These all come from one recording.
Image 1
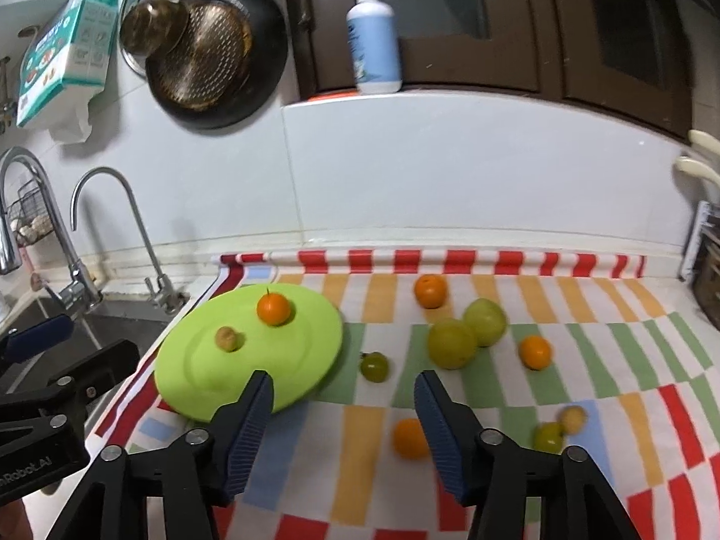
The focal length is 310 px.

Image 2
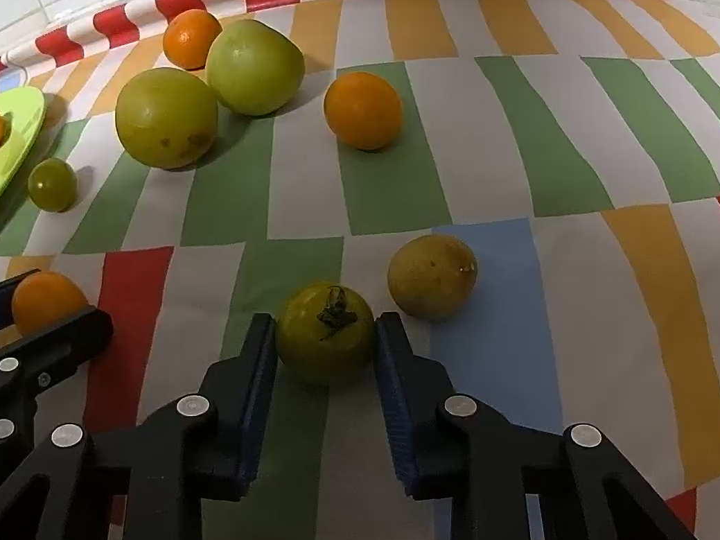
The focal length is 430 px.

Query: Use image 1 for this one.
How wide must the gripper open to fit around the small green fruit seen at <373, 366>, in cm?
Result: Side to side, the width of the small green fruit seen at <373, 366> is about 3 centimetres.
